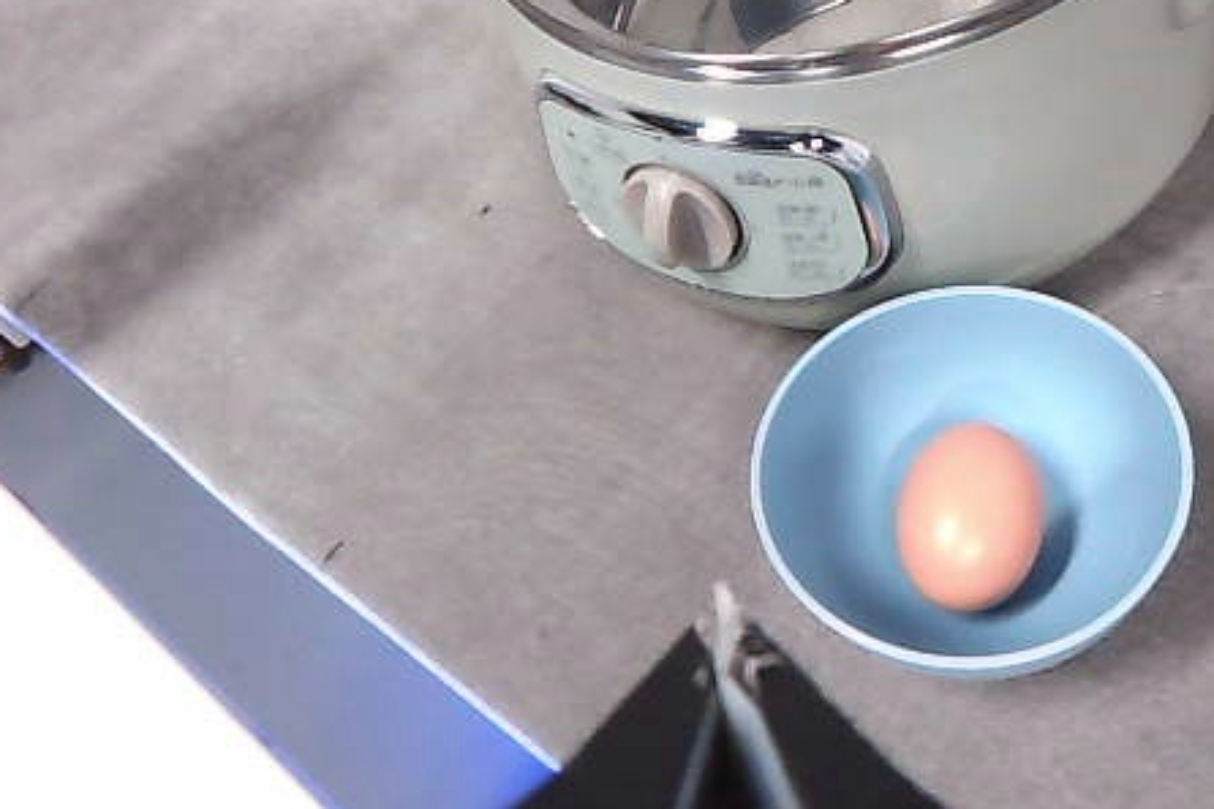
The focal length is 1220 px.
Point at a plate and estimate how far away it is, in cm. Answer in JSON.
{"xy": [831, 546], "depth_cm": 37.4}
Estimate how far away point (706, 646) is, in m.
0.12
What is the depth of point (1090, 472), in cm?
37.3
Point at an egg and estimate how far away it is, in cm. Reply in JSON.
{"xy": [975, 516], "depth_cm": 35.2}
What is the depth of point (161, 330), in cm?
51.7
